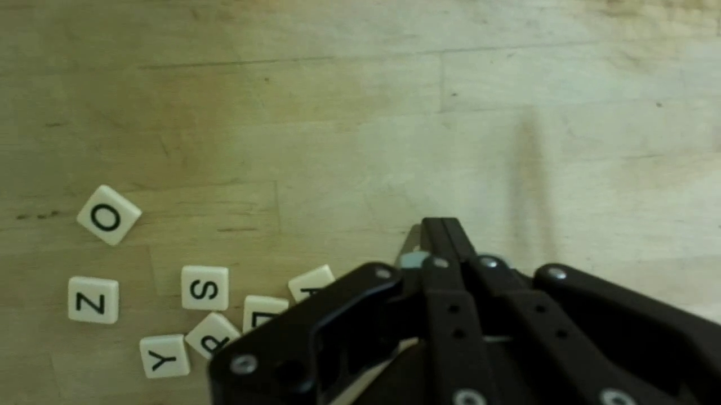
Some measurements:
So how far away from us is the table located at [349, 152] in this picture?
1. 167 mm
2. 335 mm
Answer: 1.
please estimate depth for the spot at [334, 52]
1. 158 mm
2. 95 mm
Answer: 1.
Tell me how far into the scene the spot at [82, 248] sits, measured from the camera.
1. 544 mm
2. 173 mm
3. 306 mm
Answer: 2.
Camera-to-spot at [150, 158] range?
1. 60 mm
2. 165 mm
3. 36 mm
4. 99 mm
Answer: 2.
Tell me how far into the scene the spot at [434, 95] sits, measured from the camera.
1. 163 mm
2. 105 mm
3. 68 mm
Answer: 1.
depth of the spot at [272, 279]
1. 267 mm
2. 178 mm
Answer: 2.
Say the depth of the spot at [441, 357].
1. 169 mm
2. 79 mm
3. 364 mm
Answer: 2.
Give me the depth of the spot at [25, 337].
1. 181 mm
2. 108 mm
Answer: 1.
